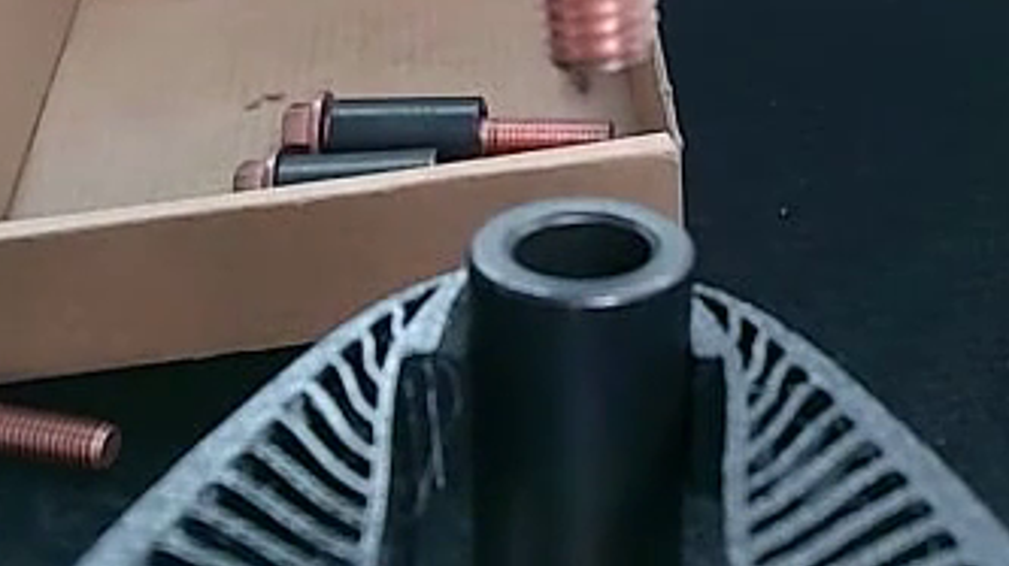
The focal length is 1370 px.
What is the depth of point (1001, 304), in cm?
29.0
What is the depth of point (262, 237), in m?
0.263
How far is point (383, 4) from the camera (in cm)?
39.2
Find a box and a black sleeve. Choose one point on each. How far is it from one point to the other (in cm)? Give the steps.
Box: at (207, 261), depth ≈ 26.5 cm
Black sleeve: at (580, 425), depth ≈ 11.7 cm
Difference across the image ≈ 7.6 cm
Depth difference = 26.5 - 11.7 = 14.8 cm
Distance = √(difference across the image² + depth difference²) = √(7.6² + 14.8²) = 16.6 cm
